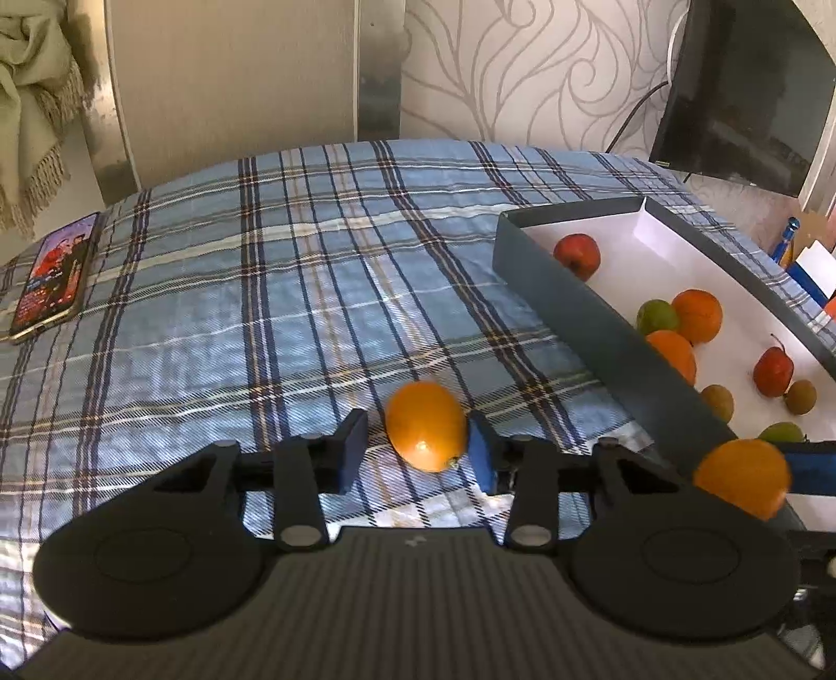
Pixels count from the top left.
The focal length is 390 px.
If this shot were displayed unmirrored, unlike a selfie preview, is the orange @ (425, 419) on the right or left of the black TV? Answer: left
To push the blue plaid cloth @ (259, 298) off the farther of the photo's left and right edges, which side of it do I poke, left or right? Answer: left
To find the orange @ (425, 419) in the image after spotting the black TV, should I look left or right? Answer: left
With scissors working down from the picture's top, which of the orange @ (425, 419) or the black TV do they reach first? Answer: the black TV
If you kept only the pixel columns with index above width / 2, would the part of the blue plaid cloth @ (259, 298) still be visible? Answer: no
